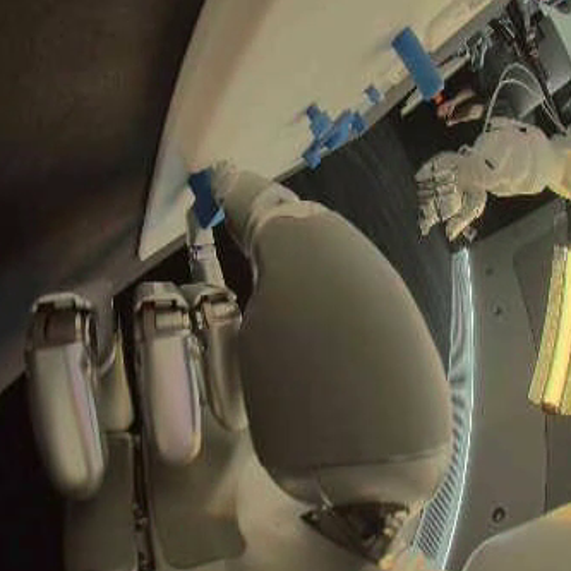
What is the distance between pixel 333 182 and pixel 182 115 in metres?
1.180

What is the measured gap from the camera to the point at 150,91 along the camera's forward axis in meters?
0.056

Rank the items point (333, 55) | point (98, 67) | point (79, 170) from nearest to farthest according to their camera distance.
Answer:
point (98, 67) < point (79, 170) < point (333, 55)

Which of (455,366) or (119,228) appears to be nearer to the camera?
(119,228)

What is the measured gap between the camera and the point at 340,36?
0.067 metres

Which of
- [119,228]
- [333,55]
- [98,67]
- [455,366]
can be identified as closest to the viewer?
[98,67]

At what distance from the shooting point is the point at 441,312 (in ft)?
5.496

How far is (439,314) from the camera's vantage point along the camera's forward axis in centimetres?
163.7

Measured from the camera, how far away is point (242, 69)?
0.175 ft

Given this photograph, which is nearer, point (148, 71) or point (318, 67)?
point (148, 71)

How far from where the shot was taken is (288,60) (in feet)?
0.208

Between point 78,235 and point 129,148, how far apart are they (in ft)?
0.163

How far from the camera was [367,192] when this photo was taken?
135.2cm

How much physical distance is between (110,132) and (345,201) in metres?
1.217

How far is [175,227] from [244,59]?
134 millimetres

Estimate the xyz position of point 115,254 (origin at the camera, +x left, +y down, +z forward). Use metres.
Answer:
(0.117, -0.015, 0.132)

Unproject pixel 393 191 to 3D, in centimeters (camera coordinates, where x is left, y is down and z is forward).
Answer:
(-84.7, -56.4, 163.2)

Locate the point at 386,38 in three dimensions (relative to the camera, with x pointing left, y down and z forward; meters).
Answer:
(-0.059, -0.105, 0.091)

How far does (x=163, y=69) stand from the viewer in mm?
53

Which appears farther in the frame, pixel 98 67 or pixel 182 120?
pixel 182 120

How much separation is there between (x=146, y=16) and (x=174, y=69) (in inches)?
0.84

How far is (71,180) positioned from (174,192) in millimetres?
60

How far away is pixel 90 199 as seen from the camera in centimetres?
7.3
